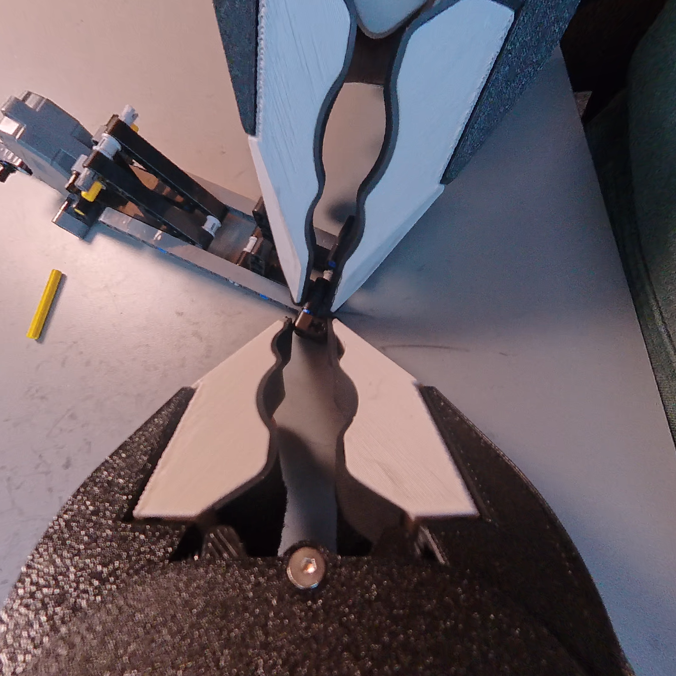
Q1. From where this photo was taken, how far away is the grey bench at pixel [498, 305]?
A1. 15.5 cm.

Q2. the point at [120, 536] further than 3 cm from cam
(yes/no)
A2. Yes.

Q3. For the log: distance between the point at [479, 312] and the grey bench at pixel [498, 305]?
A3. 0.9 cm.

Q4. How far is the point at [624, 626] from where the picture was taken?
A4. 11.6 cm.

